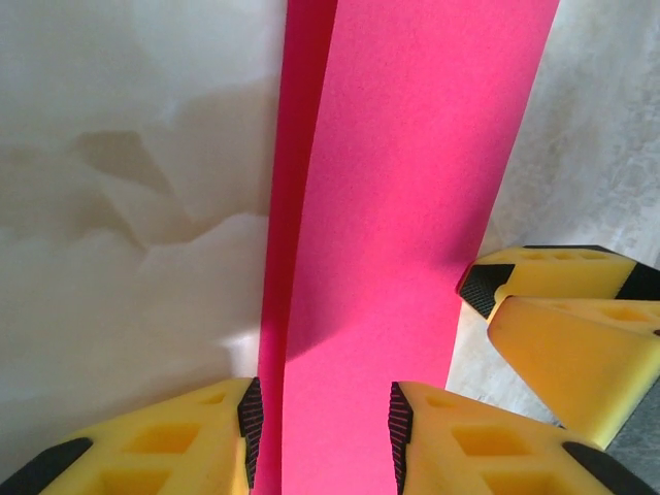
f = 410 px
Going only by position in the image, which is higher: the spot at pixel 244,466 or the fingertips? the fingertips
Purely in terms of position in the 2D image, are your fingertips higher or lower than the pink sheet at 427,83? lower
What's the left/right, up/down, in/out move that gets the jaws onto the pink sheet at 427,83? right 0.025 m; up 0.065 m; forward 0.041 m
